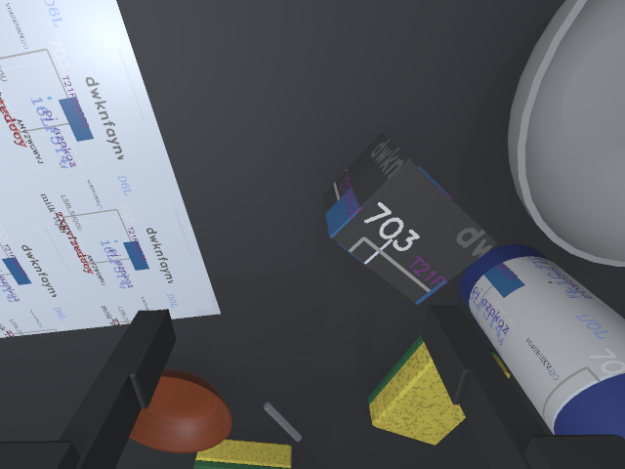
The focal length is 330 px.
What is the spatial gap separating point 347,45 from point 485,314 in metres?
0.170

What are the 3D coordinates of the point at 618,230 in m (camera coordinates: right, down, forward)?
(0.162, -0.002, 0.187)

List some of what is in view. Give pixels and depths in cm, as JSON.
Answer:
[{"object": "bowl", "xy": [616, 131], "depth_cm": 18.7}, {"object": "sponge", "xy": [416, 399], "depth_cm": 25.3}, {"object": "bottle", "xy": [585, 359], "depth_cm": 14.8}, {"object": "box", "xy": [402, 222], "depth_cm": 15.0}]

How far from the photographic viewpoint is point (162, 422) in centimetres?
28.5

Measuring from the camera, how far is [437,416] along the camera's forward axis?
263 millimetres

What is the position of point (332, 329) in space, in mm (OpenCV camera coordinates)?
(14, 73, 253)

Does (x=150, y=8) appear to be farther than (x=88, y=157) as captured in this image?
No

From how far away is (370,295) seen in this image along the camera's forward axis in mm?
239

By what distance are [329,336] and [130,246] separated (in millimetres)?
158

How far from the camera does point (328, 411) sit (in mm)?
298

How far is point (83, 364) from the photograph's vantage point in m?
0.264

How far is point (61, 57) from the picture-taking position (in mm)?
161

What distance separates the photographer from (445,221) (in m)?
0.151

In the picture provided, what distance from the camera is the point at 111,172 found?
0.190 meters

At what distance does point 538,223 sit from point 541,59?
0.231ft

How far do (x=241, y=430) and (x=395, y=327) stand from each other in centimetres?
18.3

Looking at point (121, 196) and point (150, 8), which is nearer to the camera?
point (150, 8)

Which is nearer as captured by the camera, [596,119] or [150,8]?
[150,8]
